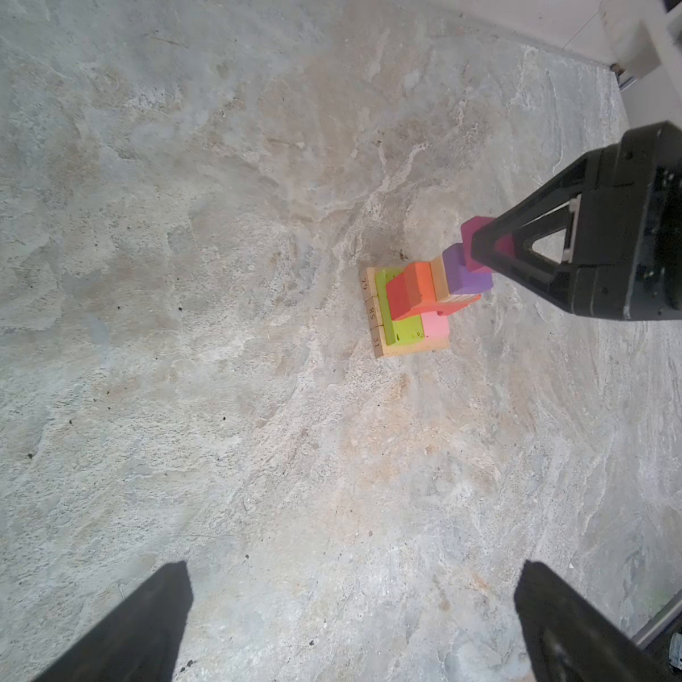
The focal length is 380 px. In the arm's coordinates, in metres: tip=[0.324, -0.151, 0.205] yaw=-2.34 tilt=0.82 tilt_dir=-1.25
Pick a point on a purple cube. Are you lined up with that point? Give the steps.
Purple cube: at (465, 278)
Where the gripper would land if lowered straight down: (224, 506)
Error right in the picture ≈ 0.139 m
Error up in the picture ≈ 0.146 m
Picture right, in the arm's axes = (cos(yaw), sin(yaw)) = (cos(-2.34), sin(-2.34)) = (-0.696, -0.718)
Picture up, in the arm's axes = (-sin(yaw), cos(yaw)) = (0.718, -0.696)
Move = error right × picture right + error up × picture up = 0.139 × (-0.696, -0.718) + 0.146 × (0.718, -0.696) = (0.008, -0.201) m
Target = tip + move = (0.324, -0.151) + (0.008, -0.201) = (0.332, -0.352) m
Length of the move = √(0.008² + (-0.201)²) = 0.201 m
Lined up (within 0.02 m)? 0.201 ≥ 0.02, so no
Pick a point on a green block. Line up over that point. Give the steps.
Green block: at (402, 328)
Where the gripper would land if lowered straight down: (224, 506)
Error right in the picture ≈ 0.133 m
Error up in the picture ≈ 0.132 m
Picture right, in the arm's axes = (cos(yaw), sin(yaw)) = (cos(-2.34), sin(-2.34)) = (-0.696, -0.718)
Picture up, in the arm's axes = (-sin(yaw), cos(yaw)) = (0.718, -0.696)
Move = error right × picture right + error up × picture up = 0.133 × (-0.696, -0.718) + 0.132 × (0.718, -0.696) = (0.002, -0.187) m
Target = tip + move = (0.324, -0.151) + (0.002, -0.187) = (0.326, -0.338) m
Length of the move = √(0.002² + (-0.187)²) = 0.187 m
Lined up to begin with (within 0.02 m)? 0.187 ≥ 0.02, so no
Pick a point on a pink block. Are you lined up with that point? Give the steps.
Pink block: at (435, 325)
Where the gripper would land if lowered straight down: (224, 506)
Error right in the picture ≈ 0.164 m
Error up in the picture ≈ 0.137 m
Picture right, in the arm's axes = (cos(yaw), sin(yaw)) = (cos(-2.34), sin(-2.34)) = (-0.696, -0.718)
Picture up, in the arm's axes = (-sin(yaw), cos(yaw)) = (0.718, -0.696)
Move = error right × picture right + error up × picture up = 0.164 × (-0.696, -0.718) + 0.137 × (0.718, -0.696) = (-0.016, -0.213) m
Target = tip + move = (0.324, -0.151) + (-0.016, -0.213) = (0.308, -0.364) m
Length of the move = √((-0.016)² + (-0.213)²) = 0.214 m
Lined up (within 0.02 m)? 0.214 ≥ 0.02, so no
